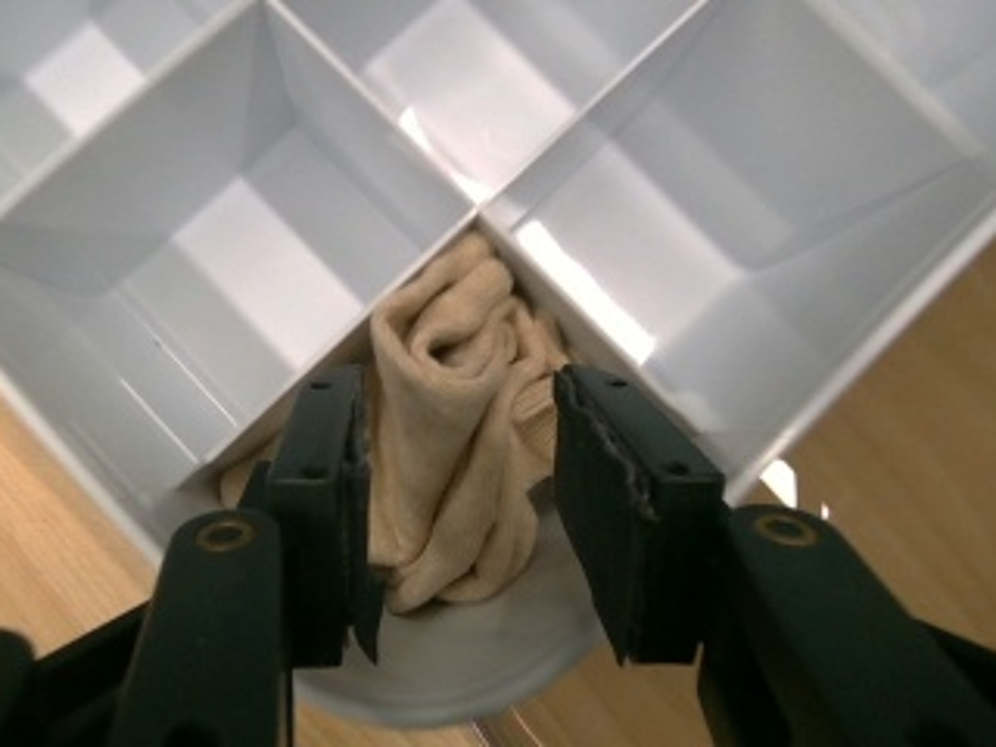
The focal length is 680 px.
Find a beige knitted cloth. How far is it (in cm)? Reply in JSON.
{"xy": [465, 350], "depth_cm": 13.2}
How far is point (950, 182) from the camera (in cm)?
13.3
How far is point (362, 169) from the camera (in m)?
0.167
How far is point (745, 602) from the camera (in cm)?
6.0
